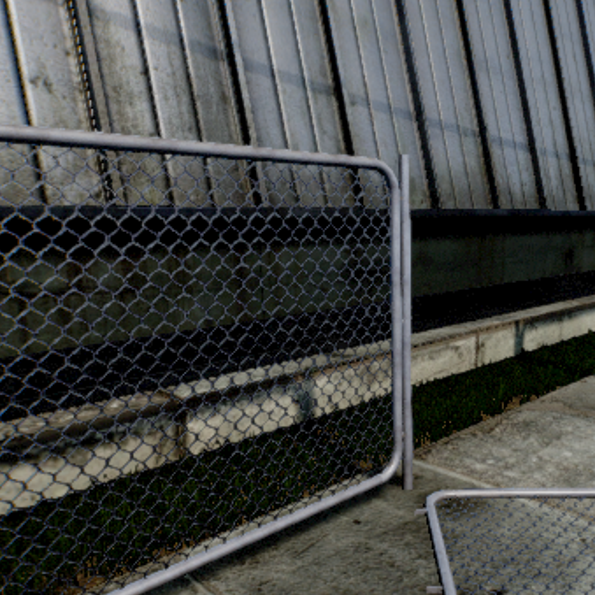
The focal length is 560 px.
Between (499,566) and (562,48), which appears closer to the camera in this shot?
(499,566)

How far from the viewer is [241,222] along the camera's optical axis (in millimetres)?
5751

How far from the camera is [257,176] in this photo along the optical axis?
583 centimetres

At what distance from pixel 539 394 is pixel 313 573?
4.26 m

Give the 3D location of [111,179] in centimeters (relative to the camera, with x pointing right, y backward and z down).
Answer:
(-152, -492, -95)

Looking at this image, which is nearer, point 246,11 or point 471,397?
point 471,397

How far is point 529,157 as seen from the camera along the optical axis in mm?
9413

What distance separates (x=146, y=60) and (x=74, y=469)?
366 cm

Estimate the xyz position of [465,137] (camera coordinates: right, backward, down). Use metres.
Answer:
(2.53, -8.37, -2.33)

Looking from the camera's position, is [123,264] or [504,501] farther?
[123,264]

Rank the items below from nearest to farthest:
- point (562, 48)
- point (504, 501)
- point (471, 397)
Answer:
1. point (504, 501)
2. point (471, 397)
3. point (562, 48)

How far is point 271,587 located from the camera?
9.06 ft

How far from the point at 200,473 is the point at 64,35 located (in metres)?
3.77

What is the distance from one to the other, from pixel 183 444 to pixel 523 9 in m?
9.68

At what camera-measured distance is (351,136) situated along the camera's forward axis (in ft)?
22.1

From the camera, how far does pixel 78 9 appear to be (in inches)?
198

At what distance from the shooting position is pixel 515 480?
3776 millimetres

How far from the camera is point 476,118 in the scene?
8619mm

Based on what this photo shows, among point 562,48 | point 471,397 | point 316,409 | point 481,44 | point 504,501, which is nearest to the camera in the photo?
point 504,501

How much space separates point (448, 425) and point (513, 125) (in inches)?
238

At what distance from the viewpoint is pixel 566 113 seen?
10.3 metres

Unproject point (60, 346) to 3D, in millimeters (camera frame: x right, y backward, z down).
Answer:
(-1918, -4751, 427)

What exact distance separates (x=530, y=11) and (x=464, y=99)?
3237 mm
